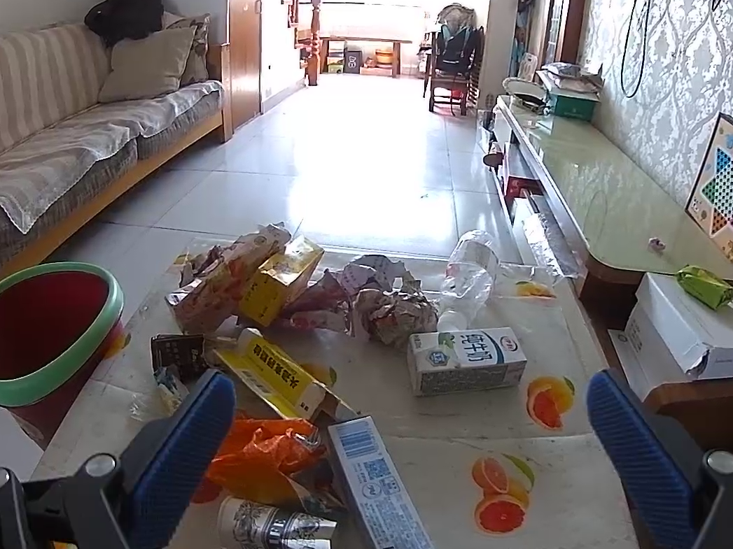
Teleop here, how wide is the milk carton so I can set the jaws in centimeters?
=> Approximately 6 centimetres
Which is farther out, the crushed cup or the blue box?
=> The blue box
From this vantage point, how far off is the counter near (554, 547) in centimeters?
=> Approximately 27 centimetres
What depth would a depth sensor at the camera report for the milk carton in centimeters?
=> Approximately 40 centimetres
